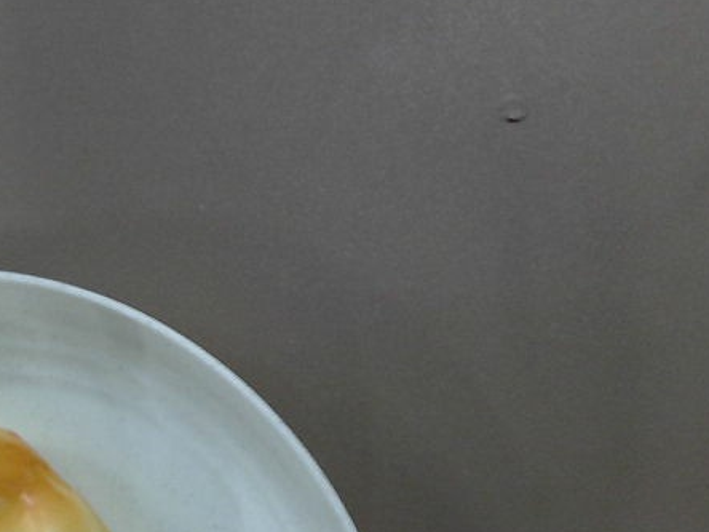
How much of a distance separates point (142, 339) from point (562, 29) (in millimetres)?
124

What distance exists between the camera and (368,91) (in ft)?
0.608

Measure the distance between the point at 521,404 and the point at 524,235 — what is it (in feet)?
0.133

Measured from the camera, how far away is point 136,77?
0.188 metres

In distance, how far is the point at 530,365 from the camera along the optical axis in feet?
0.590

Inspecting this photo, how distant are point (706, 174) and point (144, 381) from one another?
141 mm

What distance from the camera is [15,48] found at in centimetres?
18.9

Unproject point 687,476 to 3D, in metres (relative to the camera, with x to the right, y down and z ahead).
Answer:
(0.077, 0.049, 0.177)

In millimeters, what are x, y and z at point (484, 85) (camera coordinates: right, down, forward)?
(31, -44, 184)

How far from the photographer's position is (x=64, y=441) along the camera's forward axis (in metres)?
0.177

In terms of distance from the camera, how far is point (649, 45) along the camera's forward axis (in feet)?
0.602

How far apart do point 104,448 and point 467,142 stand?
0.381ft

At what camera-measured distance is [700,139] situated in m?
0.182

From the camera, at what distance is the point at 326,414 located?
0.181 metres

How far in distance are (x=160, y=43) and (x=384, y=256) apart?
0.079 meters

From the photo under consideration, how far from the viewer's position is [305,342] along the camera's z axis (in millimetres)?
182

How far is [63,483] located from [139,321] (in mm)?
45

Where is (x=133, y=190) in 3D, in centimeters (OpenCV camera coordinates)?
(-5.6, -1.9, 18.6)
